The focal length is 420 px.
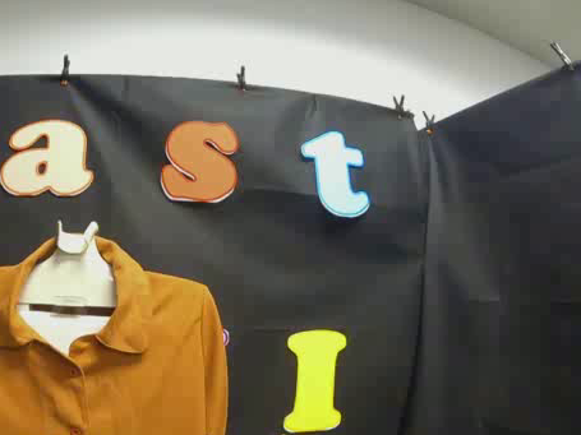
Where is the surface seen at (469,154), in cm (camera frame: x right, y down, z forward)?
(59.4, -24.4, 126.6)

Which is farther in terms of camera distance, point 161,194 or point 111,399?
point 161,194

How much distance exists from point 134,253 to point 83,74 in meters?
0.613

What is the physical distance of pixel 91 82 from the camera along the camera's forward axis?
101.5 centimetres

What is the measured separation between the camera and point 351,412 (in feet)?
3.383

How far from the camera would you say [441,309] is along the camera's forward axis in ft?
3.812

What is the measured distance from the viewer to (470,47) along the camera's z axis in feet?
6.177

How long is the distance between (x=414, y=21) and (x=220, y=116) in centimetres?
130.7

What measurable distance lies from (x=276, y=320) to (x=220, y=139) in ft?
1.832

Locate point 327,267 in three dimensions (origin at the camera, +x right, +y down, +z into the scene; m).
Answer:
(0.101, 0.147, 1.101)

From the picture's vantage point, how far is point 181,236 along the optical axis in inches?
38.46

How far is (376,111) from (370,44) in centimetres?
44.2

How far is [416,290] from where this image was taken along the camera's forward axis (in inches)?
47.24

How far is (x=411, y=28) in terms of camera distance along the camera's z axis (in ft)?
5.626

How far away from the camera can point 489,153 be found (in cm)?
121.1

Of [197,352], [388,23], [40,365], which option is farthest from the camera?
[388,23]

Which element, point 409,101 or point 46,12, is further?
point 409,101
